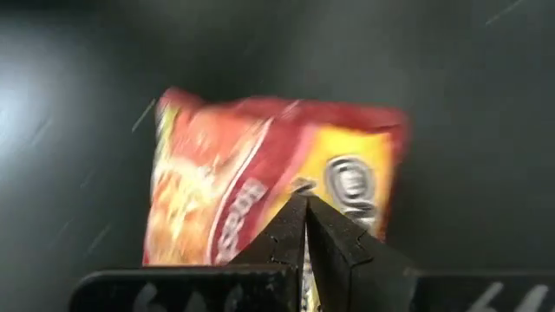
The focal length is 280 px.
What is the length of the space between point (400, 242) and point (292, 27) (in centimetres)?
11.9

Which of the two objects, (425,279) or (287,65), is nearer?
(425,279)

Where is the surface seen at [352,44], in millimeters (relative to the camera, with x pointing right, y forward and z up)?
(36, 138, 56)

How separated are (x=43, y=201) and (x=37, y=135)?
3.8 centimetres

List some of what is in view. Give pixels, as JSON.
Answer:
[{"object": "packet", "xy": [270, 187]}]

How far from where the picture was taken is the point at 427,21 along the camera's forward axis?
133 mm

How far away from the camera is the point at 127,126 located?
0.499ft

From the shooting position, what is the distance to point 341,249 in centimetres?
6.5

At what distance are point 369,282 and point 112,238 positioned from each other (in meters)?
0.153

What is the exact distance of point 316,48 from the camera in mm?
140

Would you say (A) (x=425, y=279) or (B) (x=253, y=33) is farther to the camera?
(B) (x=253, y=33)

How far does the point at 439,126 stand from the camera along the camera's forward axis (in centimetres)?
13.4

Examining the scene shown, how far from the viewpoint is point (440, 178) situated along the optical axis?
134mm

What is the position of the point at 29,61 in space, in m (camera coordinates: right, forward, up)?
(-0.142, 0.158, 0.055)

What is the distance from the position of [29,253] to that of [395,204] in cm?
20.6

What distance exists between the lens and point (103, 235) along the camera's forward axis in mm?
155

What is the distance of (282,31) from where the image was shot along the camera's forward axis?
141mm

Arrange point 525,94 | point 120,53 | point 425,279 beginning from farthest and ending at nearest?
point 120,53 > point 525,94 > point 425,279
